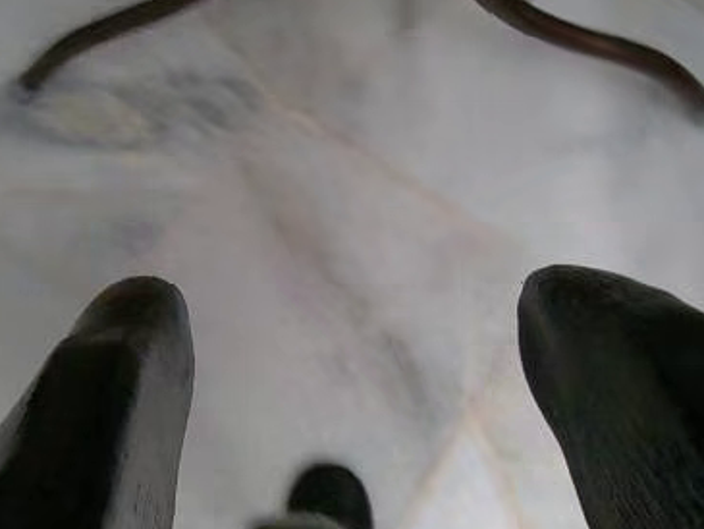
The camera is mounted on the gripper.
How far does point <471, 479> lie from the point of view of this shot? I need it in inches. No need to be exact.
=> It's about 25 in away.
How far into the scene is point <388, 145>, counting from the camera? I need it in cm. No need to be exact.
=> It's roughly 71 cm from the lens.
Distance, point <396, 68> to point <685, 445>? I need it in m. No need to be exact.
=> I'd say 0.69 m.
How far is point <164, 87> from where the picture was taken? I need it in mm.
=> Its depth is about 729 mm.
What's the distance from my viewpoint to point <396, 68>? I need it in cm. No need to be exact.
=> Roughly 73 cm from the viewpoint.
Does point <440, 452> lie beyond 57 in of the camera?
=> No
